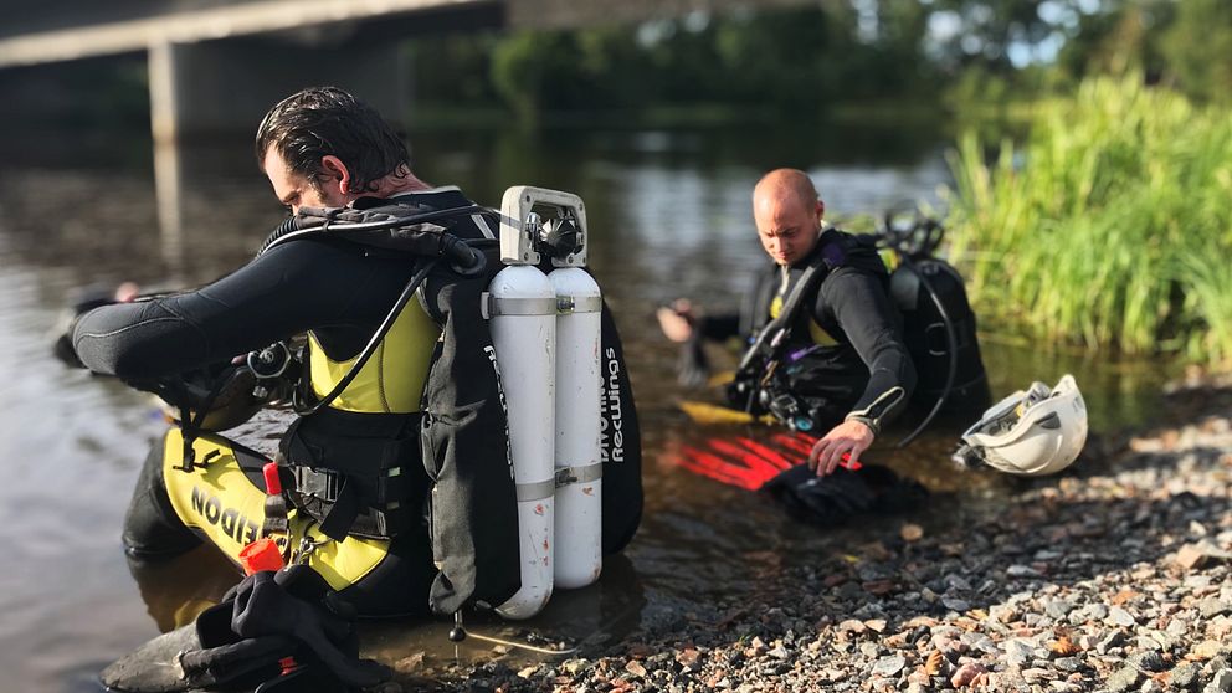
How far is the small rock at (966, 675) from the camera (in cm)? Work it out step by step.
Endpoints: (953, 687), (981, 664)
Physical size ≈ 9.2 cm
Apparent size = √((981 - 953)² + (687 - 664)²) = 36 px
Focal length ≈ 1100 px
Depth = focal length · physical size / apparent size = 1100 · 9.2 / 36 = 281.1 cm
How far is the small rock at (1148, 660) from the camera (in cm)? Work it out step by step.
Endpoints: (1128, 659), (1165, 659)
Physical size ≈ 9.2 cm
Apparent size = 1165 - 1128 = 37 px
Depth = focal length · physical size / apparent size = 1100 · 9.2 / 37 = 273.5 cm
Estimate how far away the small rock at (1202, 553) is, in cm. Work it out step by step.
Endpoints: (1175, 562), (1231, 550)
Physical size ≈ 18.5 cm
Apparent size = √((1231 - 1175)² + (562 - 550)²) = 57 px
Depth = focal length · physical size / apparent size = 1100 · 18.5 / 57 = 357.0 cm
